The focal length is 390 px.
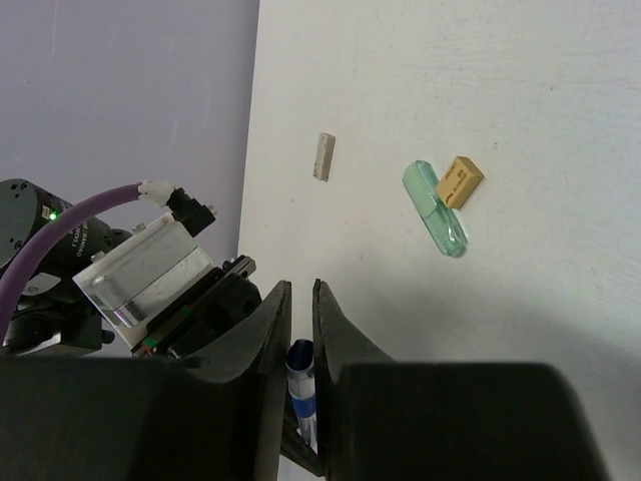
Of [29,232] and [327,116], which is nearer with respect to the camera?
[29,232]

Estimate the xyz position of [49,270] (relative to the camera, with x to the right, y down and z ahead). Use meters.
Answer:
(-0.140, 0.012, 0.200)

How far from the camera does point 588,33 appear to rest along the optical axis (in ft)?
0.694

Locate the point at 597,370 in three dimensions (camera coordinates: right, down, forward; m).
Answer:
(0.151, 0.067, 0.211)

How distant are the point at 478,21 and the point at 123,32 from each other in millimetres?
614

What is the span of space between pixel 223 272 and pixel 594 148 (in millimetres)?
214

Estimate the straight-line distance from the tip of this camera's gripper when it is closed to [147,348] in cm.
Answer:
9.4

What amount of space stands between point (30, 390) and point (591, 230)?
25.0cm

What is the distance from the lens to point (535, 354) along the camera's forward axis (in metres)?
0.243

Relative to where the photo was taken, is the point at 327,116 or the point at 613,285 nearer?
the point at 613,285

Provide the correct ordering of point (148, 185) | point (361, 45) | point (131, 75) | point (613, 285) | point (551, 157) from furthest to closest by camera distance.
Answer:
point (131, 75), point (361, 45), point (551, 157), point (613, 285), point (148, 185)

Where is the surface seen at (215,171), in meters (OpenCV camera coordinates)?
(-0.215, -0.152, 0.802)

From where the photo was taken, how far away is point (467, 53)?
28.5cm

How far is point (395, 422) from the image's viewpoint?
0.031 m

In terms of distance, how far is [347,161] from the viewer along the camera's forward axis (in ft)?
1.440

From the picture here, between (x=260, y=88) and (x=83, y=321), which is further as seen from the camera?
(x=260, y=88)

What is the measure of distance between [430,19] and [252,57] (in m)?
0.520

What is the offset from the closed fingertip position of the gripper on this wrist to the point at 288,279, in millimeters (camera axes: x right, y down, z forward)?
(-42, 33, 449)

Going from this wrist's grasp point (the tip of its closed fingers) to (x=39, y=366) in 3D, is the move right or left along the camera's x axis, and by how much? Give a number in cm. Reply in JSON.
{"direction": "left", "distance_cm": 1.8}

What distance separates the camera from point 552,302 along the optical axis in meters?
0.233

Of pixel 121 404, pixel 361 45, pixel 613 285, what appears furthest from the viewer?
pixel 361 45

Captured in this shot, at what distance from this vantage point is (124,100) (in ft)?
2.258

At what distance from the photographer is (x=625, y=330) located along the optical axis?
0.199m

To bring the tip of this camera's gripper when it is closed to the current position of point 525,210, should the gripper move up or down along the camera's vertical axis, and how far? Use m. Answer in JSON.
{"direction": "up", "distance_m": 0.039}

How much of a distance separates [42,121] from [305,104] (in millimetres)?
461

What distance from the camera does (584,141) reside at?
0.214 m

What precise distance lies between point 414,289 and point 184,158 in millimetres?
587
